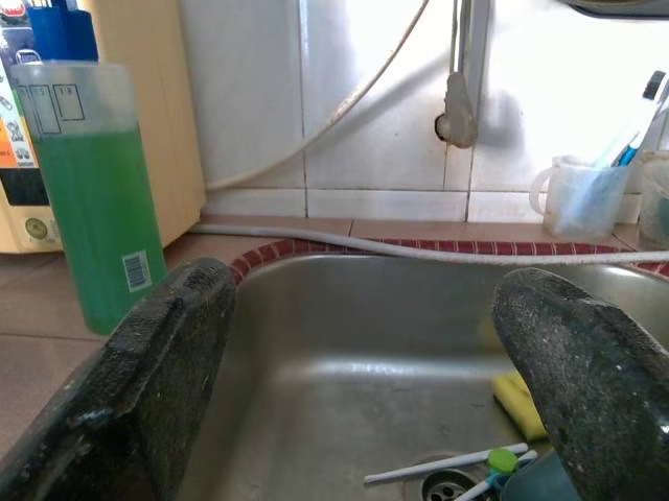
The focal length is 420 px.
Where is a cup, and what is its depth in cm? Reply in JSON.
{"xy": [583, 197], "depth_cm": 41.4}
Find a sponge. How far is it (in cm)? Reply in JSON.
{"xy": [509, 388], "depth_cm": 42.2}
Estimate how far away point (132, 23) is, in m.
0.332
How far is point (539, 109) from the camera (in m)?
0.447
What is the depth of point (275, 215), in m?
0.517
